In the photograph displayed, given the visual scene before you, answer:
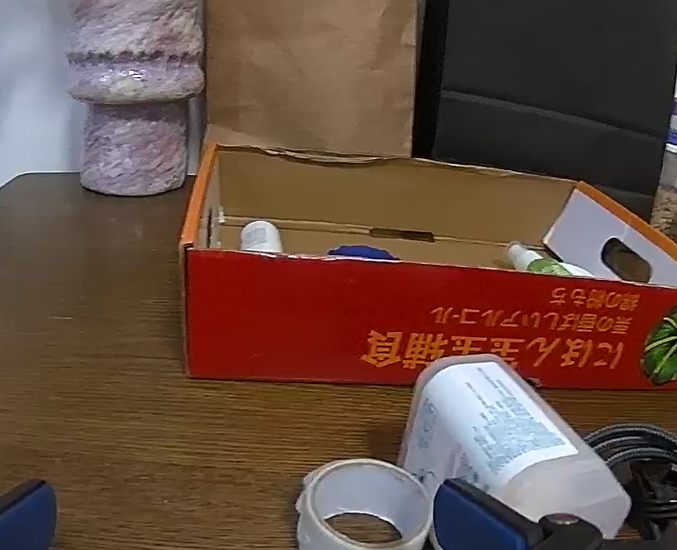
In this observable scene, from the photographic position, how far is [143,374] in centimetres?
28.4

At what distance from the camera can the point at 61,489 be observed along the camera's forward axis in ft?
0.671

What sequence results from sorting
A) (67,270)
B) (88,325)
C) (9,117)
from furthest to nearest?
1. (9,117)
2. (67,270)
3. (88,325)

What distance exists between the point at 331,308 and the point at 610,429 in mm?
143

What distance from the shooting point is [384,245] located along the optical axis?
48.7 cm

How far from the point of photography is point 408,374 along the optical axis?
30.0 centimetres

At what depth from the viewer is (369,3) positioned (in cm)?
53.3

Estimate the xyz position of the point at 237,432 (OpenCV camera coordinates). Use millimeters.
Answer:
(-44, 70, 254)

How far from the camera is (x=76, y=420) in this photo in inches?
9.63

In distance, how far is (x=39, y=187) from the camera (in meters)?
0.552

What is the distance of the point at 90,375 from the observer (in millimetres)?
278

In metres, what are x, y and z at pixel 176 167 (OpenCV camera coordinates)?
(-0.157, -0.108, 0.563)

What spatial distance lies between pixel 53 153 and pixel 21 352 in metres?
0.420

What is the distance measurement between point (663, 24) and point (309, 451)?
1.772 feet

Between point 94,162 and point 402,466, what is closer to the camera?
point 402,466

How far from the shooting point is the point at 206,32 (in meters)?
0.551

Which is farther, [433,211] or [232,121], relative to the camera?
[232,121]

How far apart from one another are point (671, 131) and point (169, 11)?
516mm

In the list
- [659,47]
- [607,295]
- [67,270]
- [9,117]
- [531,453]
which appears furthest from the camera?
[9,117]

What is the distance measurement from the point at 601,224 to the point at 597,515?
356mm

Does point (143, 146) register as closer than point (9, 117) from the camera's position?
Yes

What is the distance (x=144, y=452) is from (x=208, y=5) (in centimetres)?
46.5

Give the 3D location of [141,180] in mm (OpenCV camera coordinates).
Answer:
(-184, -92, 537)
